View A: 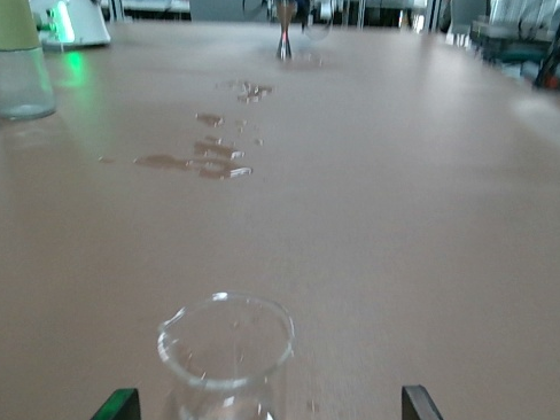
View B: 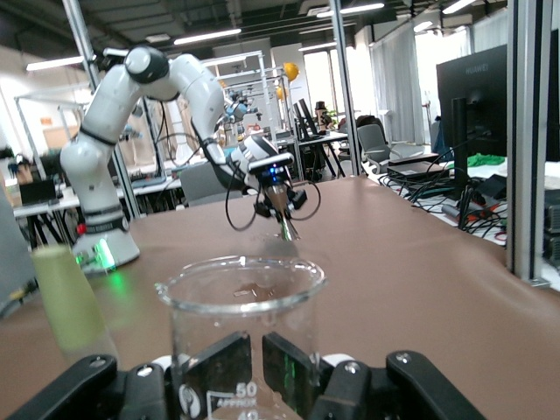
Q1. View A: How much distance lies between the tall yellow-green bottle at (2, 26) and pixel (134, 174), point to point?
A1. 10.9 inches.

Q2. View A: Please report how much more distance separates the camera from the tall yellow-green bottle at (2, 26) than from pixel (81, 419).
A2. 13.6 inches.

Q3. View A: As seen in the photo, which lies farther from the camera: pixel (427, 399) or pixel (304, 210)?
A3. Pixel (304, 210).

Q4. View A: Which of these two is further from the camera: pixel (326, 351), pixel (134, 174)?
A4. Pixel (134, 174).

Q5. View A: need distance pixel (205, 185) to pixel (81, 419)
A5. 10.1 inches.

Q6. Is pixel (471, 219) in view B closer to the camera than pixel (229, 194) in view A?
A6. Nope.

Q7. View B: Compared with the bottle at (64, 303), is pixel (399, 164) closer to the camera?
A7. Nope.

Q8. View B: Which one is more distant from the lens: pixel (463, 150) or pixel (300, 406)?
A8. Pixel (463, 150).

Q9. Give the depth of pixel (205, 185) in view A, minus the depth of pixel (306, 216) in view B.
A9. -31.7 inches.

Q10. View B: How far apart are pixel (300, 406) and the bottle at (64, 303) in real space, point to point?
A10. 20.8 inches.

